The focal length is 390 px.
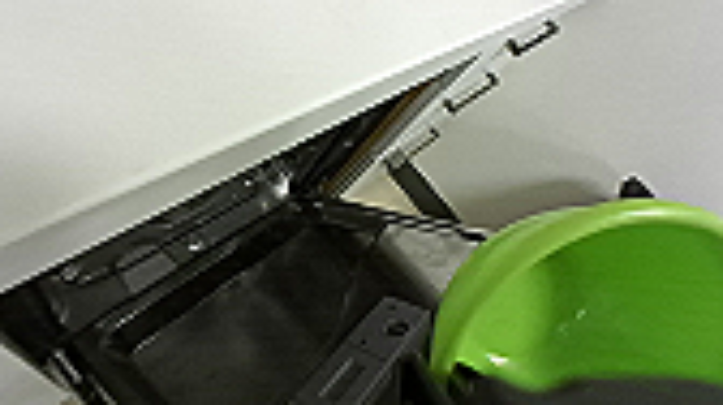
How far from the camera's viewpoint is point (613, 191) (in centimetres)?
112.3

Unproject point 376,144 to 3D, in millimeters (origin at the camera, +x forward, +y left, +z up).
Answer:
(845, -33, 126)

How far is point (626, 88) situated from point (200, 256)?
1.111 meters

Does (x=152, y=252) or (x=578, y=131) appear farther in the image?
(x=578, y=131)

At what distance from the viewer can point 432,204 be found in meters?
1.581

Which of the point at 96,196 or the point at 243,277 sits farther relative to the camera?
the point at 243,277

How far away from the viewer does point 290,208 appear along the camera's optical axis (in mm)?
1009

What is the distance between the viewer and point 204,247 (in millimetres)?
859

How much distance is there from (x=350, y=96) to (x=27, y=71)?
6.88 inches

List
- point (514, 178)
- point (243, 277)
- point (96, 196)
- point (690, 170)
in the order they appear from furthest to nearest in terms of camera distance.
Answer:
1. point (514, 178)
2. point (690, 170)
3. point (243, 277)
4. point (96, 196)

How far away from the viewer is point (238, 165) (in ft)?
0.753

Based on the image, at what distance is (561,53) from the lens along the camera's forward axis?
3.481ft

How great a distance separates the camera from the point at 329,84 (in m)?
0.265

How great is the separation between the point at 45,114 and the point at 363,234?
0.685m

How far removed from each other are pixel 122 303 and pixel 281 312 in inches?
11.95

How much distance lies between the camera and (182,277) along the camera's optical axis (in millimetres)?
761

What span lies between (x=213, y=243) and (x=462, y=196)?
37.00 inches

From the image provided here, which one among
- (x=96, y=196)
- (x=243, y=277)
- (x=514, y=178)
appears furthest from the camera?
(x=514, y=178)

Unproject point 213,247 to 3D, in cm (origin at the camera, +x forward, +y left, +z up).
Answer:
(86.6, 32.8, -10.0)

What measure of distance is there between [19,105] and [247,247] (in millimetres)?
720

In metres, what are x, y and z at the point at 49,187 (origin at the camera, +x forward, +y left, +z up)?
(0.164, 0.131, 0.006)

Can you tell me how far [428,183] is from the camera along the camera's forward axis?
1.561m
